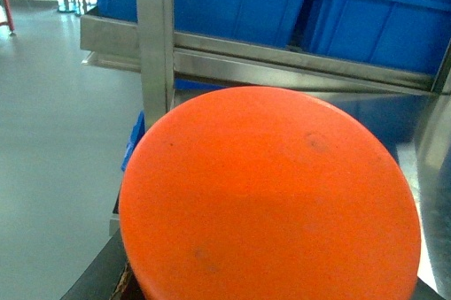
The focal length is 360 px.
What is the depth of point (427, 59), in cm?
79.2
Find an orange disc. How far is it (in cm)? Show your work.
Position in the image: (271, 226)
Endpoints: (120, 214), (416, 214)
Apparent size = 416 - 120 = 296 px
Real size ≈ 5.4 cm
Depth = focal length * real size / apparent size = 360 * 5.4 / 296 = 6.6 cm
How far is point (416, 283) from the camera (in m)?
0.07
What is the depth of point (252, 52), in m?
0.75
